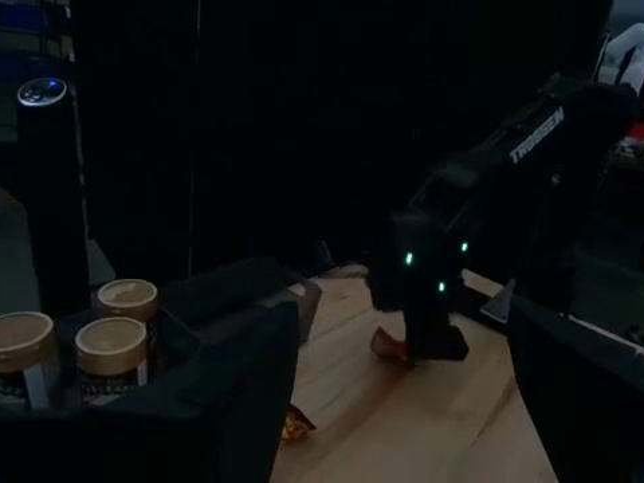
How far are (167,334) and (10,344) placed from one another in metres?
0.148

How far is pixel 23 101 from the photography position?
3.941 ft

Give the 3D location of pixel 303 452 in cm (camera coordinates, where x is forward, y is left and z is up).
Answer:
(46.4, 1.8, -22.6)

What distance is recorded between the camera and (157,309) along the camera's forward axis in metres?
0.500

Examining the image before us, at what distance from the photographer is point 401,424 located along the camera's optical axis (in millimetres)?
513

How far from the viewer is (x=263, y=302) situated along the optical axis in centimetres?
68.4

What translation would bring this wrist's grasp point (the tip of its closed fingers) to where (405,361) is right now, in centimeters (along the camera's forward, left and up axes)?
(51.2, -10.2, -15.4)

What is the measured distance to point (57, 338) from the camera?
1.429ft

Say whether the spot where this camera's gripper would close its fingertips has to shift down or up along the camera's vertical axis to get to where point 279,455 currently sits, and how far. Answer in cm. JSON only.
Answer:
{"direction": "down", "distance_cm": 20.4}

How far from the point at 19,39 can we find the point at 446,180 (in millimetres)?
4586

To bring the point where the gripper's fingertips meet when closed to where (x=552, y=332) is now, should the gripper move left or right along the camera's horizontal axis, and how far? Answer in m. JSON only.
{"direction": "right", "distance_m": 0.024}

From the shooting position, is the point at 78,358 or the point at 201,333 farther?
the point at 201,333

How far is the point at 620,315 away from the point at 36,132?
105.98 inches

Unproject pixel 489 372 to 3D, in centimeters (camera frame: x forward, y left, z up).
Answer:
(62.2, -24.9, -19.5)

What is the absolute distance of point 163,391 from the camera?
6.4cm

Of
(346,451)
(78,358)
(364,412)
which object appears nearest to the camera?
(78,358)

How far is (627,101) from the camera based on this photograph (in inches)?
19.93

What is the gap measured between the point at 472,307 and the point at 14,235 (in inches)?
103.50

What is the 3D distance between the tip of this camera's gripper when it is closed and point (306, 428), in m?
0.410

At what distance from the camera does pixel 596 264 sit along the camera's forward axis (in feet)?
8.223

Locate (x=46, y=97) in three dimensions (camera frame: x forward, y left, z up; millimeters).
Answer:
(1232, 732, 386)

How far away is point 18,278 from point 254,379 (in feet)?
8.222

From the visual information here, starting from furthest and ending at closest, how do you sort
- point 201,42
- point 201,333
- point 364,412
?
1. point 201,42
2. point 201,333
3. point 364,412

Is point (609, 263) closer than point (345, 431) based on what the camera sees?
No

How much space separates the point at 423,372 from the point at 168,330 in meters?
0.342

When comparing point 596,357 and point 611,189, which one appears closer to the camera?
point 596,357

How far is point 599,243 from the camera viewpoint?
8.366ft
